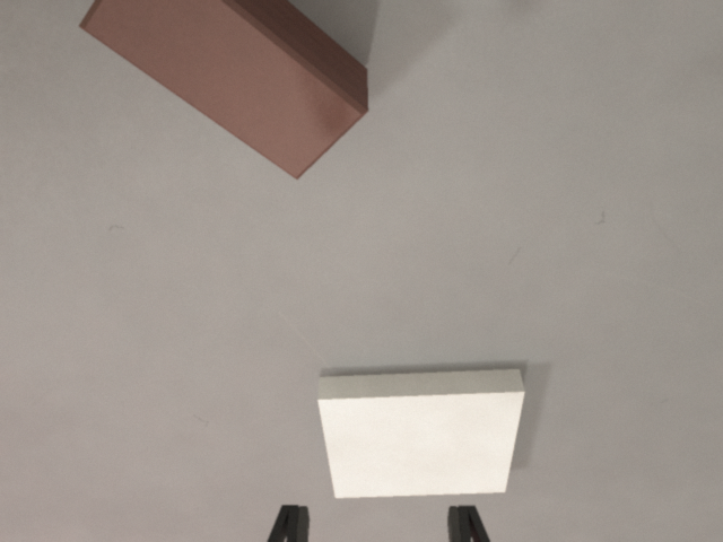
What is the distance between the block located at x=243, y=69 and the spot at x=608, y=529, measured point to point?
About 288 millimeters
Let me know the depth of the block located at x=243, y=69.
About 127 millimeters
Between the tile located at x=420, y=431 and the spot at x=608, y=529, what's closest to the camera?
The tile located at x=420, y=431
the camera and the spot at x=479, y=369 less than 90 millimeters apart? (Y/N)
N
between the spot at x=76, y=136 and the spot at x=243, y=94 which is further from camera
The spot at x=76, y=136
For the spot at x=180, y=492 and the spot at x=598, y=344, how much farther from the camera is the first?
About 69 millimeters
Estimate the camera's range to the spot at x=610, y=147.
About 165 millimeters
